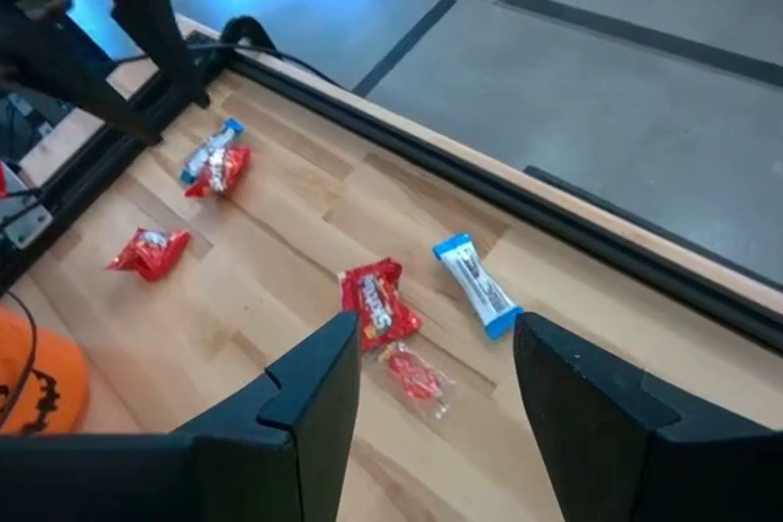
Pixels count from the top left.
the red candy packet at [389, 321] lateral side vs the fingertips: left
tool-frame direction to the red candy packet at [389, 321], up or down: down
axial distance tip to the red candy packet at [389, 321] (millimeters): 246
